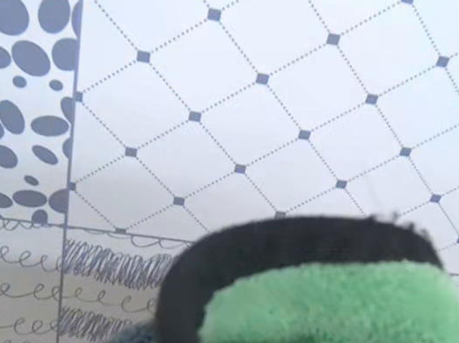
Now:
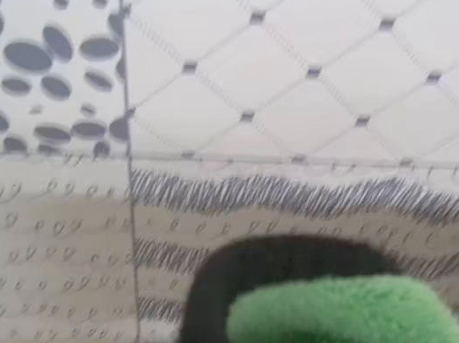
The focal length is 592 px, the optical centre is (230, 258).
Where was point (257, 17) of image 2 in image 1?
[194, 116]
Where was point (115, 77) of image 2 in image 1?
[61, 153]
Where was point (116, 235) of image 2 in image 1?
[43, 301]
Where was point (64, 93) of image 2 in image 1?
[11, 162]
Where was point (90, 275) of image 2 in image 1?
[10, 340]
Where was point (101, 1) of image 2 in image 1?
[57, 85]
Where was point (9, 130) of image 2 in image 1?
out of view
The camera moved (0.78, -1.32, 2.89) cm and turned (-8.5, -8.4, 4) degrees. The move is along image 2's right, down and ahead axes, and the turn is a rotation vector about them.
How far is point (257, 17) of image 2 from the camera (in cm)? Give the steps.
Same point in image 1: (194, 116)
Lens distortion: small, but non-square pixels can throw off triangulation
Depth by eye ≈ 30.7 cm
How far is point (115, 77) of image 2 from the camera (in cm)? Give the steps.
Same point in image 1: (61, 153)
Lens distortion: small, but non-square pixels can throw off triangulation
Depth by eye ≈ 32.7 cm
